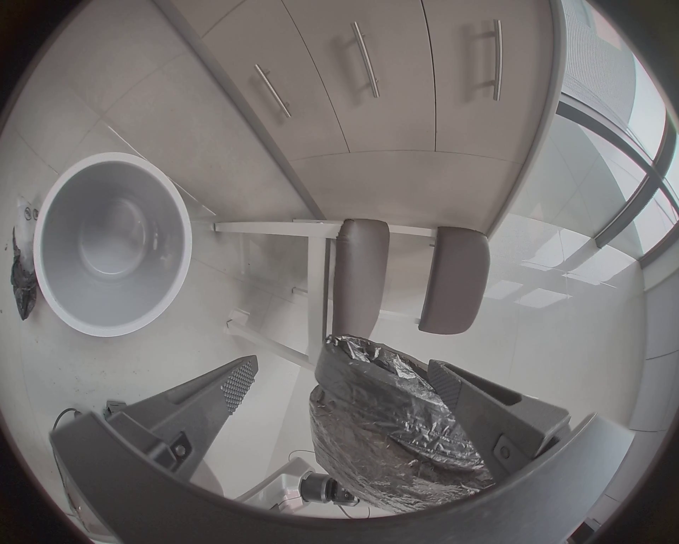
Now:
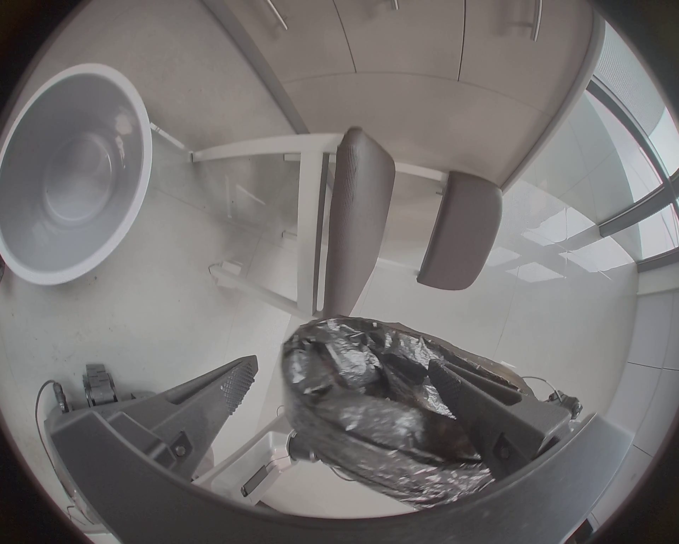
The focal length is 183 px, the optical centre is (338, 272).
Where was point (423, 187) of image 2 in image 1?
[417, 241]
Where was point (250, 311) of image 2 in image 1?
[262, 362]
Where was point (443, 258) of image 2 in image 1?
[440, 306]
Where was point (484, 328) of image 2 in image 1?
[493, 364]
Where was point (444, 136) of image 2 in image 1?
[428, 198]
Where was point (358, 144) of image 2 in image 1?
[352, 233]
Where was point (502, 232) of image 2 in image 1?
[499, 268]
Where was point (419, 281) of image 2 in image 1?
[421, 328]
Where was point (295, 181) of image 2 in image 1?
[303, 241]
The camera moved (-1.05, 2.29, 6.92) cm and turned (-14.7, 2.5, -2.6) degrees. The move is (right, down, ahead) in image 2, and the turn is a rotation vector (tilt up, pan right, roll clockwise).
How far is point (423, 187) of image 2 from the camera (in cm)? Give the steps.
Match in image 1: (417, 241)
Lens distortion: too large to triangulate
Estimated depth ≈ 62.4 cm
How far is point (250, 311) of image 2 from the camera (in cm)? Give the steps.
Match in image 1: (262, 362)
Lens distortion: too large to triangulate
Estimated depth ≈ 74.9 cm
